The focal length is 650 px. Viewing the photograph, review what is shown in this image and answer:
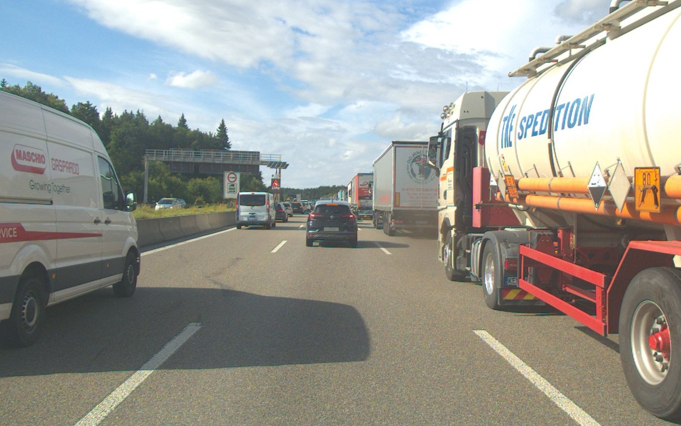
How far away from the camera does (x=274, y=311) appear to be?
924cm

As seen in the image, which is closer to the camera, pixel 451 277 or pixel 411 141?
pixel 451 277

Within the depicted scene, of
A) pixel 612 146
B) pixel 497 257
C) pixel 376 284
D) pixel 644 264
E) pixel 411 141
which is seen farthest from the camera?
pixel 411 141

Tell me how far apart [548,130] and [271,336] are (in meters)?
4.02

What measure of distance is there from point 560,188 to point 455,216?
554cm

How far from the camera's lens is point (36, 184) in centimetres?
704

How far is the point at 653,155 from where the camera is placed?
5.33 m

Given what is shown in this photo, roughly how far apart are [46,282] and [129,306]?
2424 millimetres

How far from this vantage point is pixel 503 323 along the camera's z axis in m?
8.72

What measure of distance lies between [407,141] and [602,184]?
22.3 m

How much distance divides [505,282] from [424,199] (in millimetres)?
18966

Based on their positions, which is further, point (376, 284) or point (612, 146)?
point (376, 284)

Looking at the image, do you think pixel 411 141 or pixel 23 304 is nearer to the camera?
pixel 23 304

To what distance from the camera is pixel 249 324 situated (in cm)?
822

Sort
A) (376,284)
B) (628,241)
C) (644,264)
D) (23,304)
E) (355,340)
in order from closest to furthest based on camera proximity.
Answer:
(644,264)
(23,304)
(355,340)
(628,241)
(376,284)

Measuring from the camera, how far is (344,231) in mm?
22048

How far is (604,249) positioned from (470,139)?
14.8 feet

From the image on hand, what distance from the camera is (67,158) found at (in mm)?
8076

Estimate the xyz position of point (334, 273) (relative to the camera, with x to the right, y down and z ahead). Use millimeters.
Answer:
(-125, 1244, 14106)

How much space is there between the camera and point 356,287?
1193 cm

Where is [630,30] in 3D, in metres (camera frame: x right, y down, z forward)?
(3.00, -1.79, 6.70)

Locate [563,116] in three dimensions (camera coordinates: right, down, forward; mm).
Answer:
(2521, -1041, 7348)

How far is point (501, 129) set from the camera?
32.2ft
